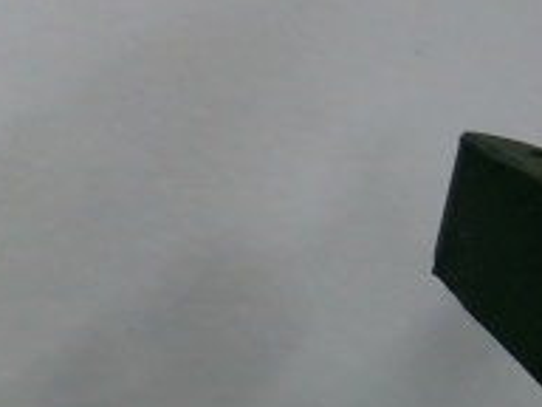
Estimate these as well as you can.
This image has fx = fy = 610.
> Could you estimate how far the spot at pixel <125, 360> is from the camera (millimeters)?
It's 132mm away.
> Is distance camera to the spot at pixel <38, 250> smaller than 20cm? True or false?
True.
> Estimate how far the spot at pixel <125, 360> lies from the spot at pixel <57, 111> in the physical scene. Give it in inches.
It's about 2.7in.
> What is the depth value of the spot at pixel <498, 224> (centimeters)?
I'd say 9.1cm.
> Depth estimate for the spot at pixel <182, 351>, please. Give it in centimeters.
The camera is 13.3cm from the spot at pixel <182, 351>.
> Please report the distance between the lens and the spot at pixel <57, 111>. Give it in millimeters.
Roughly 155mm.
